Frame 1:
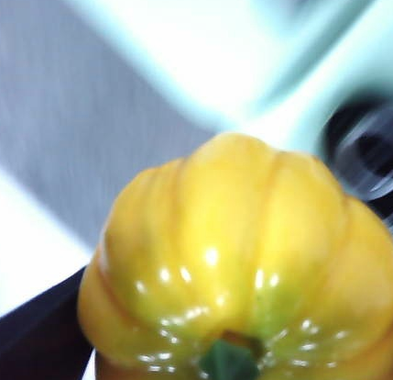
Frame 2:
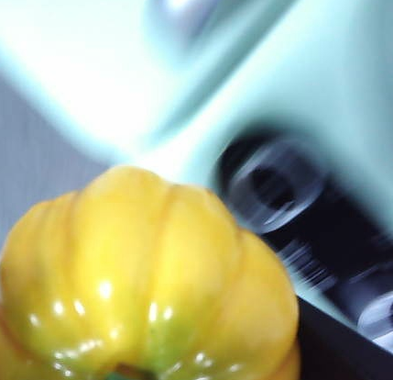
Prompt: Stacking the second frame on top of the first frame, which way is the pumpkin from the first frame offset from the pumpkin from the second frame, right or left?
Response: right

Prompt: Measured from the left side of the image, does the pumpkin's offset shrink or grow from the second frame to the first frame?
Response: grow

